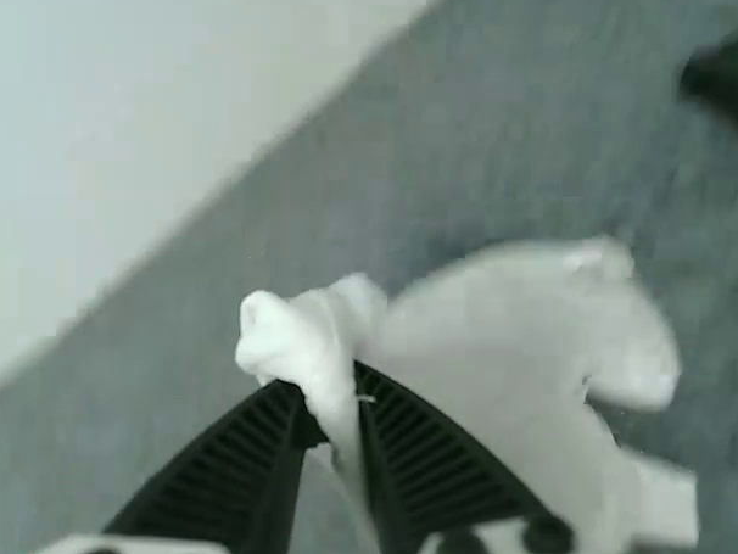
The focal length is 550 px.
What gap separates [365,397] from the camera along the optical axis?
0.117 metres

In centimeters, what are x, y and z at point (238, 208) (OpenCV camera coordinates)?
(-10.4, -5.4, 43.5)

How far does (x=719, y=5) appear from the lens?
0.379 m

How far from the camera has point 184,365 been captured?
375mm

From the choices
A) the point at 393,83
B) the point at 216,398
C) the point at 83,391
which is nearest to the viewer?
the point at 216,398

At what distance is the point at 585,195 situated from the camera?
1.118 feet

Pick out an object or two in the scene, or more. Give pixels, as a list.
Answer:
- white shirt (526, 325)

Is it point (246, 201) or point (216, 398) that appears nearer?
point (216, 398)

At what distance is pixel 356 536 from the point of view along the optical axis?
0.941 feet

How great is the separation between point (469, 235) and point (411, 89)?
15.2 cm

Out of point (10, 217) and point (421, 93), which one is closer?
point (10, 217)

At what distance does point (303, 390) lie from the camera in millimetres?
120

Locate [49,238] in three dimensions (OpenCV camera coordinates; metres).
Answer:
(-0.222, -0.027, 0.381)

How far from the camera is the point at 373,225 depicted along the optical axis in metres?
0.384

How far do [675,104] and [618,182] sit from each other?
0.069 metres

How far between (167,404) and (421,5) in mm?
377

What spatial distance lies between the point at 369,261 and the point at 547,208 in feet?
0.388

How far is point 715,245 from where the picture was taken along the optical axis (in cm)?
30.0
